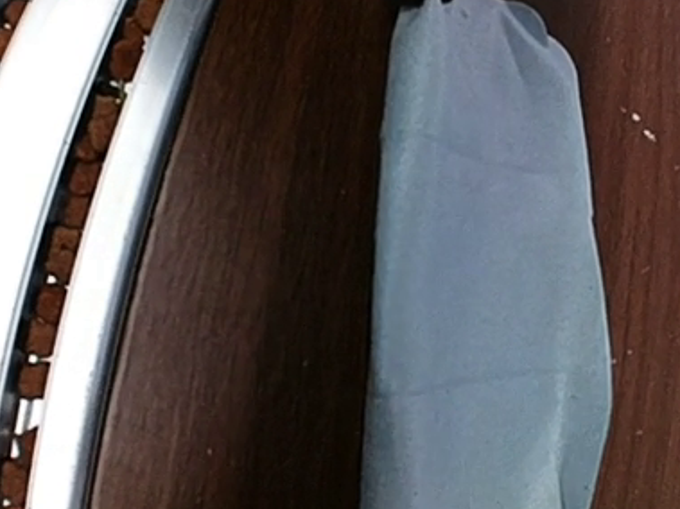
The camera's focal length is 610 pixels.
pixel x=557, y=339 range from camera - 13.5 cm
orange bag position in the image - Not visible
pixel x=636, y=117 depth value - 16.0 cm
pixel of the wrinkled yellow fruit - Not found
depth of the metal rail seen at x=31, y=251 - 11.0 cm
